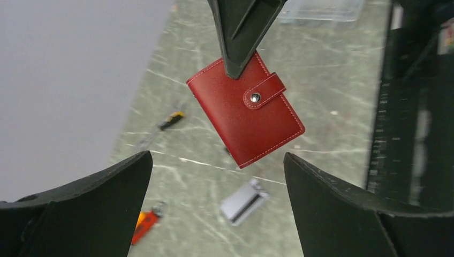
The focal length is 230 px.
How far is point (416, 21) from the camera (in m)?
0.42
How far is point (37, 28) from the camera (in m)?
0.54
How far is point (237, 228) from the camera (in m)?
0.50
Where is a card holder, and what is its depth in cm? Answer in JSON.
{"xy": [246, 115], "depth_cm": 22.5}
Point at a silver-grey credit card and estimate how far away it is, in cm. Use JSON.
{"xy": [243, 201], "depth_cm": 51.0}
